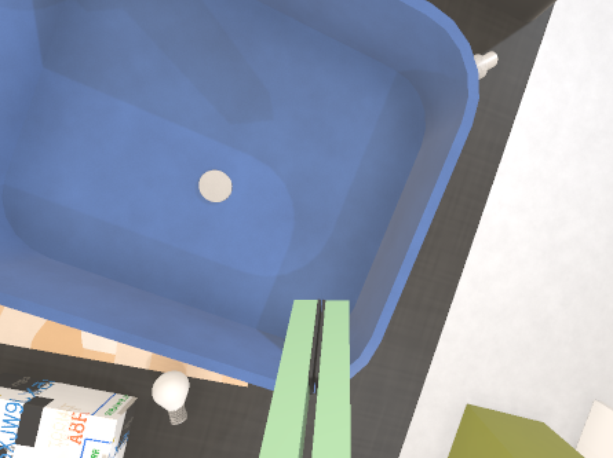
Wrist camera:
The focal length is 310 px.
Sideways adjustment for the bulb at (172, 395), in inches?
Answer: left by 4.6 in
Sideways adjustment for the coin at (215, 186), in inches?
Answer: left by 3.5 in
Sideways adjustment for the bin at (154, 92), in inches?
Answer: left by 5.1 in
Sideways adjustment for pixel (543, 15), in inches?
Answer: right by 6.9 in
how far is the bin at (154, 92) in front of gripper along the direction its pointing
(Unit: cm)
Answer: ~13.9 cm
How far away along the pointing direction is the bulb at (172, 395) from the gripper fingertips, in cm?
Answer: ~2.9 cm
